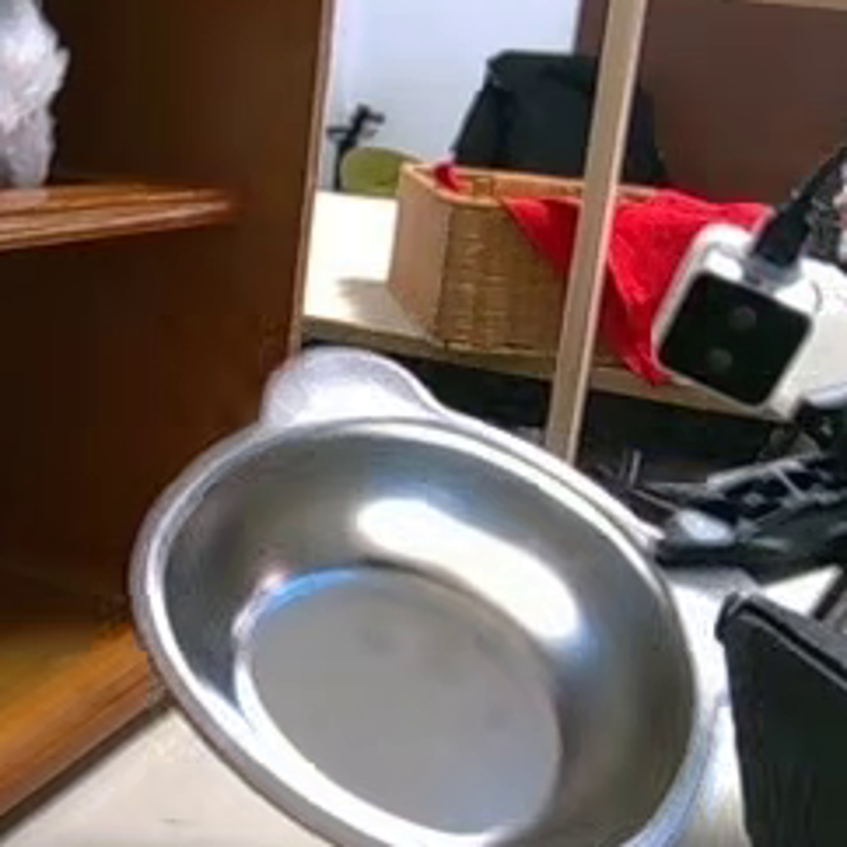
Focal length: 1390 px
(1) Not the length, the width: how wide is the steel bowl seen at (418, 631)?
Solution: about 14.1 centimetres
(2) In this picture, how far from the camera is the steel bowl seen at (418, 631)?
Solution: about 35.7 centimetres
